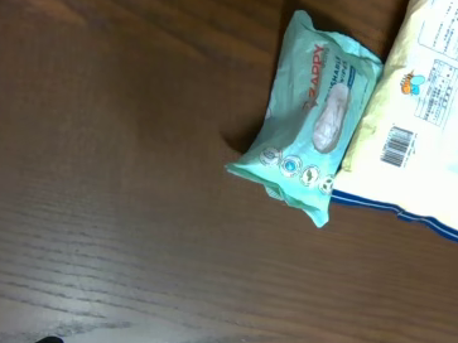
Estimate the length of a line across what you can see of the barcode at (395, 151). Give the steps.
Actual span ≈ 2.4 cm
Edge pixels: (391, 164), (403, 130)
Span in the image = sqrt((403 - 391)^2 + (164 - 130)^2) = 36 px
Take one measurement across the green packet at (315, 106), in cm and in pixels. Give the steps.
Actual span ≈ 11.5 cm
Edge pixels: (275, 197), (346, 37)
Span in the image = sqrt((346 - 275)^2 + (197 - 37)^2) = 175 px
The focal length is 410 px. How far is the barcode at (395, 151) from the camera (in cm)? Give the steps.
Distance = focal length * actual span / span in the image = 410 * 2.4 / 36 = 27.3 cm
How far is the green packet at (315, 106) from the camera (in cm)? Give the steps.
Distance = focal length * actual span / span in the image = 410 * 11.5 / 175 = 26.9 cm
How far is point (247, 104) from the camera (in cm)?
27.7
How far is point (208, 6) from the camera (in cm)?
26.2
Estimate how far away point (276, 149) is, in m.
0.24
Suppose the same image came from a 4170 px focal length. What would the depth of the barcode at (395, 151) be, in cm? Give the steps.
Distance = focal length * actual span / span in the image = 4170 * 2.4 / 36 = 278.0 cm
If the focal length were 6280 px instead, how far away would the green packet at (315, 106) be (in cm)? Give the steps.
Distance = focal length * actual span / span in the image = 6280 * 11.5 / 175 = 412.7 cm
